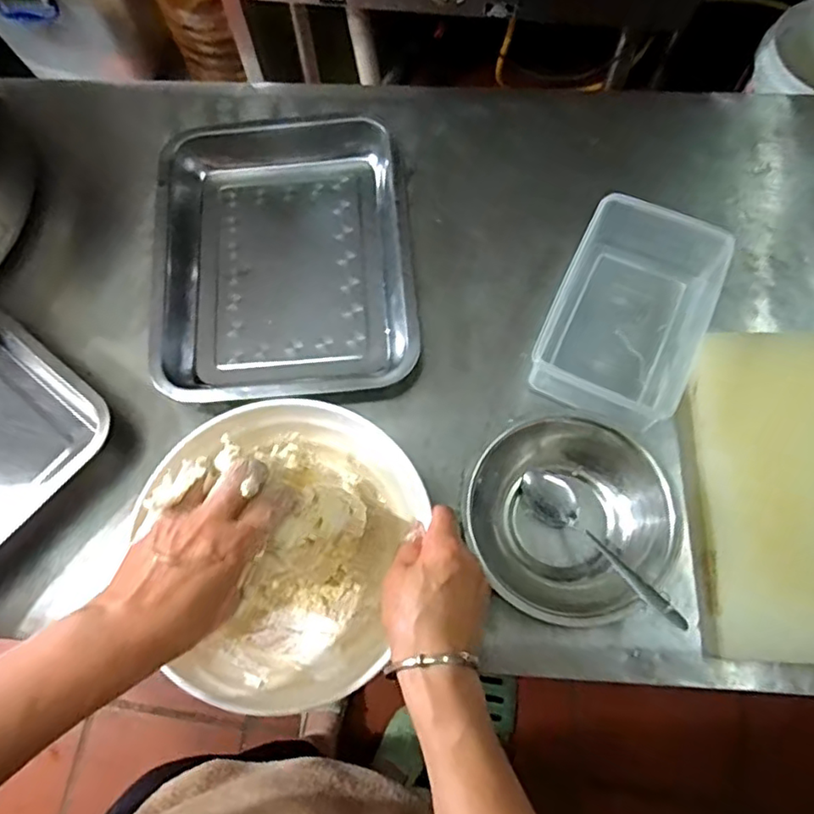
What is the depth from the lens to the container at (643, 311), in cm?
55.4
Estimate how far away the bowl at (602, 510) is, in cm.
50.4
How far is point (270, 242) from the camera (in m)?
0.578
